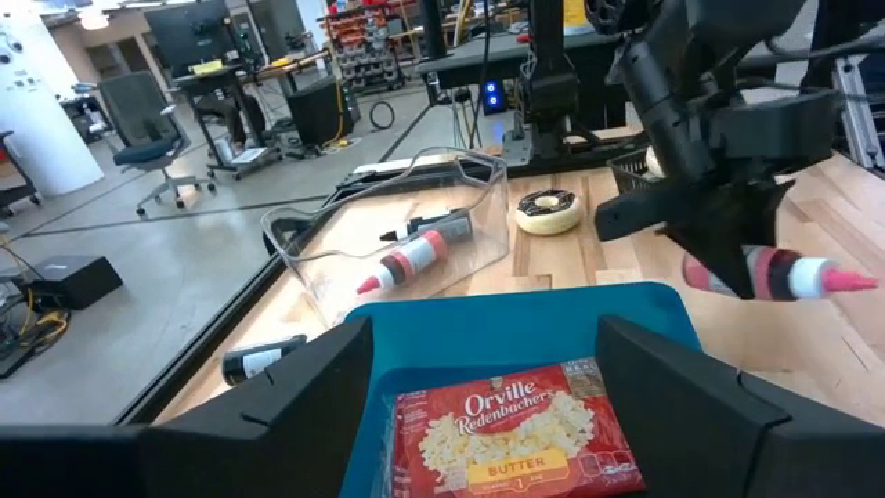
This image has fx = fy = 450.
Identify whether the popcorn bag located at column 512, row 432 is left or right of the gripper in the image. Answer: right
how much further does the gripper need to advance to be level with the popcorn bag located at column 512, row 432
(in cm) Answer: 14.3 cm
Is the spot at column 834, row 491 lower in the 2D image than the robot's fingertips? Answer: yes
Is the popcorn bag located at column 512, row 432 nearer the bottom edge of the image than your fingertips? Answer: yes
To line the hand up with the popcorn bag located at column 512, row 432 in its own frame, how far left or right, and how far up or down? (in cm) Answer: right by 3.3 cm, down by 15.9 cm
